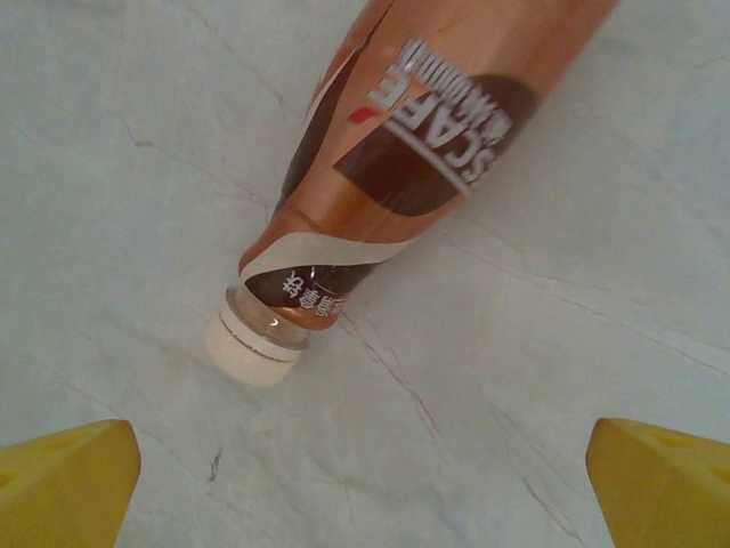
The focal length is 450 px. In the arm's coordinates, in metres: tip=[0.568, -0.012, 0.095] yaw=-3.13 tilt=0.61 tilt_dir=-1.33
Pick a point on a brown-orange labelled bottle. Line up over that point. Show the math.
Brown-orange labelled bottle: pixel (422, 150)
Going straight down, the gripper lands at: (391, 399)
Error right in the image ≈ 0.015 m
Error up in the image ≈ 0.068 m
Image right, in the arm's axes = (cos(yaw), sin(yaw)) = (cos(-3.13), sin(-3.13)) = (-1.000, -0.012)
Image up, in the arm's axes = (-sin(yaw), cos(yaw)) = (0.012, -1.000)
Move = error right * image right + error up * image up = 0.015 * (-1.000, -0.012) + 0.068 * (0.012, -1.000) = (-0.014, -0.068) m
New position = tip + move = (0.568, -0.012) + (-0.014, -0.068) = (0.554, -0.080) m
Distance to move = sqrt((-0.014)^2 + (-0.068)^2) = 0.069 m
Lined up already (within 0.02 m)? 0.069 >= 0.02, so no
